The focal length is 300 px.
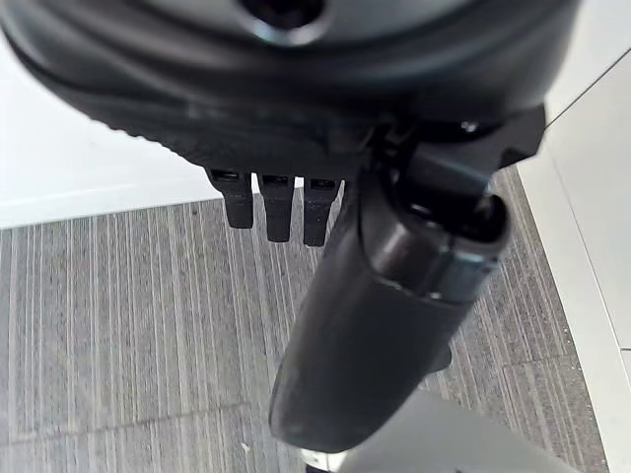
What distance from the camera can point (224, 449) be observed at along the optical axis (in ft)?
1.826

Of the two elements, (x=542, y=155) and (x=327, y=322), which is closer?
(x=327, y=322)

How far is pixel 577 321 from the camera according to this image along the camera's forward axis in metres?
0.595

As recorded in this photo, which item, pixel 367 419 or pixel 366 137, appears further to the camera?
pixel 367 419

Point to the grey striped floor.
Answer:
[118, 314]

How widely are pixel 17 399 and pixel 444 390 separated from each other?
0.832 m

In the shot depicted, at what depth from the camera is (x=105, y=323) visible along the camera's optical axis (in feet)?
1.994

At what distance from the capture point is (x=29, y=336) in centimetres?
59.9

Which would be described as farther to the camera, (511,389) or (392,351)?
(511,389)

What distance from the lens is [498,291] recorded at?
63.0cm

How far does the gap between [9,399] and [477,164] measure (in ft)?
2.916

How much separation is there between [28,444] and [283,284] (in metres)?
0.568

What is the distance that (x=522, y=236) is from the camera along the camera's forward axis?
2.167 feet

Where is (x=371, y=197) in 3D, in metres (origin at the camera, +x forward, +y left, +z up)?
(0.058, -0.008, 0.010)

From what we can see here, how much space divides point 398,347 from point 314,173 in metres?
0.045

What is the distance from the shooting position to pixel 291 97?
4.9cm

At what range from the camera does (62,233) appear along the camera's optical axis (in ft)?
2.128

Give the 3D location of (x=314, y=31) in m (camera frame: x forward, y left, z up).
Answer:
(0.041, 0.002, 0.030)
